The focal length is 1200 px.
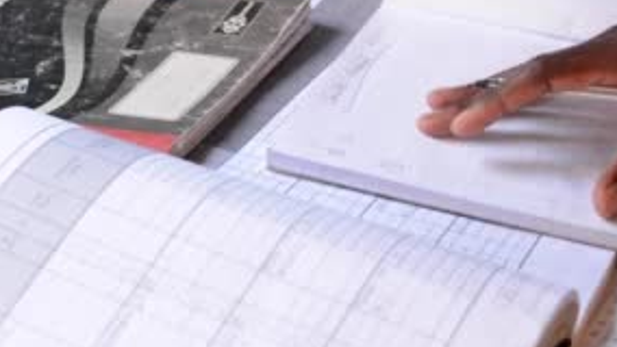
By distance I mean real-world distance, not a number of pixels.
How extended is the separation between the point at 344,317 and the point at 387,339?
20 mm

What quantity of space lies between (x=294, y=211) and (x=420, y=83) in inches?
7.9

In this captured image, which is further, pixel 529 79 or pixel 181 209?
pixel 529 79

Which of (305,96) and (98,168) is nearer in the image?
(98,168)

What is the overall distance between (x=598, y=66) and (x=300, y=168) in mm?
175

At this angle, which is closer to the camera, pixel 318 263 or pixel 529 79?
pixel 318 263

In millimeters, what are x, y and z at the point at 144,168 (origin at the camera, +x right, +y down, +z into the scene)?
(-77, -3, 559)

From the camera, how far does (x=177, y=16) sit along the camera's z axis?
0.77m

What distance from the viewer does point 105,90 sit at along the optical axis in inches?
27.4

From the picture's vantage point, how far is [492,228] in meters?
0.61

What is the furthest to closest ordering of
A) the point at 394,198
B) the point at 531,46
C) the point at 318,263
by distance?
the point at 531,46 > the point at 394,198 > the point at 318,263

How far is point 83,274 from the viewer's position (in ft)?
1.73

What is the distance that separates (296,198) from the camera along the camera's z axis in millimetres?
599

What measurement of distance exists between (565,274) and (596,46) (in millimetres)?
156

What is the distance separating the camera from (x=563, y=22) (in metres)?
0.76

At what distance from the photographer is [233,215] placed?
20.9 inches

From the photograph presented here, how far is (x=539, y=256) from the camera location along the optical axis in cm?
59

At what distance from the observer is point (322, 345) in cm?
48

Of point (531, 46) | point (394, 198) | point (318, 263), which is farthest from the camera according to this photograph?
point (531, 46)

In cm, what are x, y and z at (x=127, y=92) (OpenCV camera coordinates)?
(-11, -5, 69)

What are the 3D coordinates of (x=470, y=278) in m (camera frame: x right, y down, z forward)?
(0.07, 0.04, 0.49)

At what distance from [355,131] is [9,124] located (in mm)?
189

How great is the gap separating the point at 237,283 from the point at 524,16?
1.13ft
